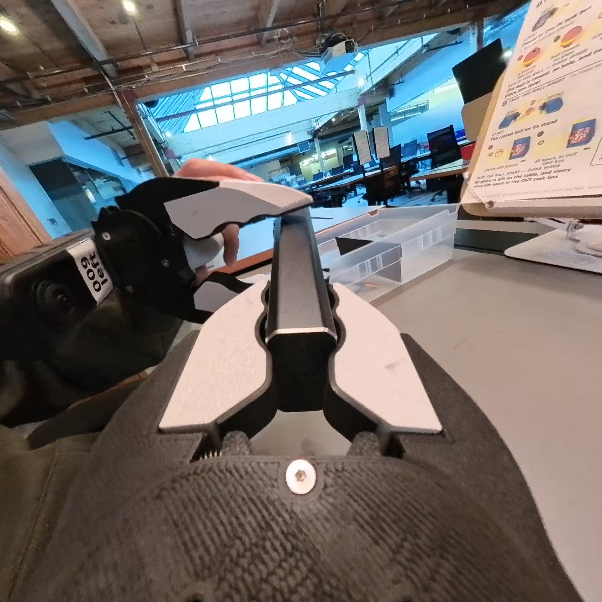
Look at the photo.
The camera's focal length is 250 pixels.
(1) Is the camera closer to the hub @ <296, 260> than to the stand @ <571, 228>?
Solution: Yes.
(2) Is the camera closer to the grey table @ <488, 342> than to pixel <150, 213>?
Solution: No.
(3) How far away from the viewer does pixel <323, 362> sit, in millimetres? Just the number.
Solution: 89
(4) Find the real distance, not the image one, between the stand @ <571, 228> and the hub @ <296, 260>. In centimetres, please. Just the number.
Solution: 55.3
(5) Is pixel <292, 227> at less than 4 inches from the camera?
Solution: No.
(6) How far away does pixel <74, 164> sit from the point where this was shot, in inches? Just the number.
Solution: 175.1
